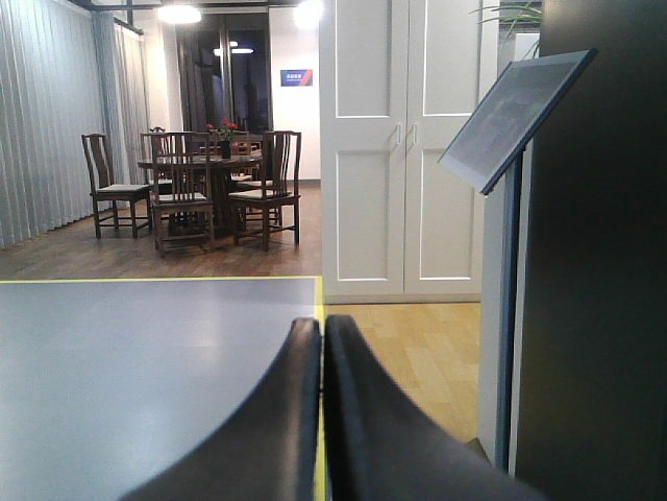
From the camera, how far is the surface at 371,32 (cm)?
294.3 centimetres

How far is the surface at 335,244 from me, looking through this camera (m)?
3.162 metres

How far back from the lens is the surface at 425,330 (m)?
2.724 metres

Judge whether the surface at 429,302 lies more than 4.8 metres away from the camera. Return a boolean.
false

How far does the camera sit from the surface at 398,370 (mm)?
2300 millimetres

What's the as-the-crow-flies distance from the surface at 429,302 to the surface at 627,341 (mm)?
2395 millimetres

